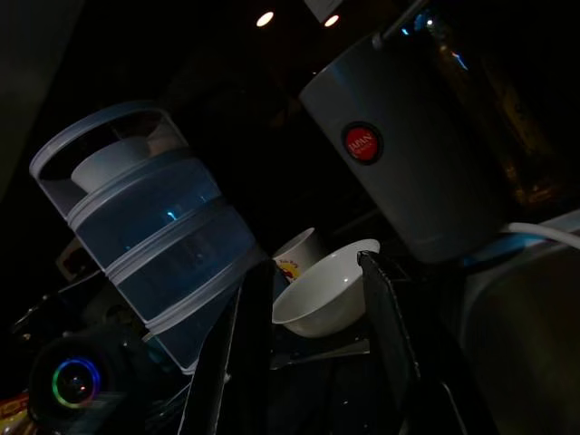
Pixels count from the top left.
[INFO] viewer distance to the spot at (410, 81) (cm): 36.4
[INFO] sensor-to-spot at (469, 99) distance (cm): 38.0
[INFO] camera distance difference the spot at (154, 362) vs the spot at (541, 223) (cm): 26.3
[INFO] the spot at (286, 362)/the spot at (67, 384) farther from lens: spot at (67, 384)
